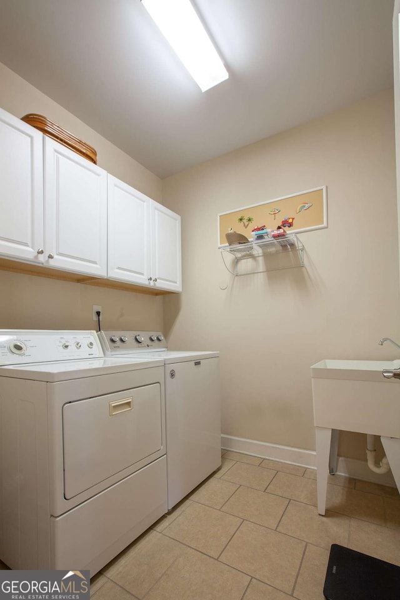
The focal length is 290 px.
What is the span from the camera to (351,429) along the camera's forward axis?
1.55 metres

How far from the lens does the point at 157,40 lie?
1.63 meters

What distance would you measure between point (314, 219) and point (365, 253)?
450mm

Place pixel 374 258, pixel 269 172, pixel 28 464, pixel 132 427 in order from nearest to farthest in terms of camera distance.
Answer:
pixel 28 464
pixel 132 427
pixel 374 258
pixel 269 172

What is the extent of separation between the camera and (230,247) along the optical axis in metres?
2.39

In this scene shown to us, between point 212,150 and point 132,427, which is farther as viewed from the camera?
point 212,150

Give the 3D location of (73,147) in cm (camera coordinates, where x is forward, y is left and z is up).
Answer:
(183, 79, 96)

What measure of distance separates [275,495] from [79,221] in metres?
2.09

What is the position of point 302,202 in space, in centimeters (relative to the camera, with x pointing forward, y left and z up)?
(228, -80, 76)

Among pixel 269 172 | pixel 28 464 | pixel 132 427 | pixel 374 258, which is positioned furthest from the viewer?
pixel 269 172

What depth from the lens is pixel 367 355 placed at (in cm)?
198

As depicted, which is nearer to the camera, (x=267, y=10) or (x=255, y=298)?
(x=267, y=10)

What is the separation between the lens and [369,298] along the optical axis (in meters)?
2.00

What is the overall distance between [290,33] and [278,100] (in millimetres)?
463

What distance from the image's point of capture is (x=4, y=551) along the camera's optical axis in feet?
4.11

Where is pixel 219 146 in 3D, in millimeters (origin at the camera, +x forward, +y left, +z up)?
(2582, -174, 1355)

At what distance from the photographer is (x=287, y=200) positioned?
2338 mm

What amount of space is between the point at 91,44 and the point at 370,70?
170cm

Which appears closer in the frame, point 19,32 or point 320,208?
point 19,32

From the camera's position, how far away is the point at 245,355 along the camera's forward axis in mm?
2477

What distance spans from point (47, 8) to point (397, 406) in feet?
8.67

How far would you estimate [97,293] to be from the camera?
7.50 feet

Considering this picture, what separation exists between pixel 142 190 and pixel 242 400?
84.7 inches
